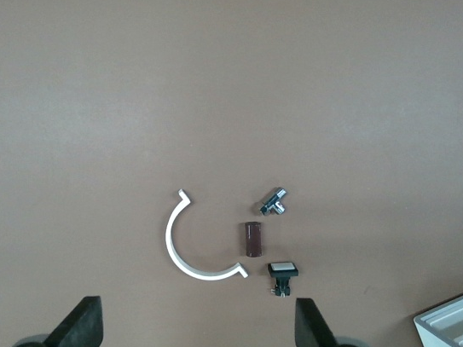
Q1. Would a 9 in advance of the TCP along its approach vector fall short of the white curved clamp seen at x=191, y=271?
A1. Yes.

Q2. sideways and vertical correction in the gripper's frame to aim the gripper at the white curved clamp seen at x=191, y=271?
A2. You'd move 0.04 m left and 0.12 m down.

